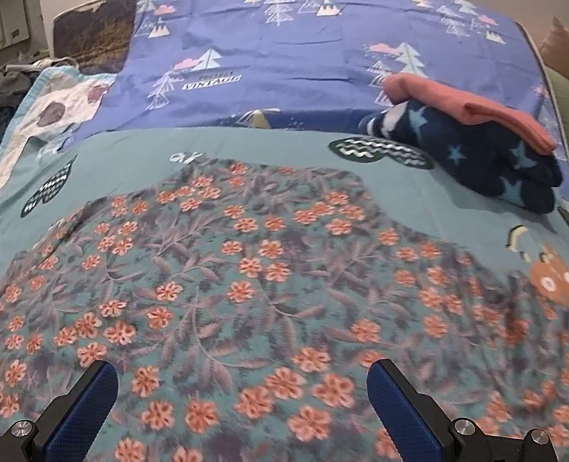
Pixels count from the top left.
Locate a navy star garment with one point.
(x=488, y=157)

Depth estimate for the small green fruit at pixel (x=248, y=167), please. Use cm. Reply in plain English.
The camera can't see the small green fruit from here.

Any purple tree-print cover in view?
Yes

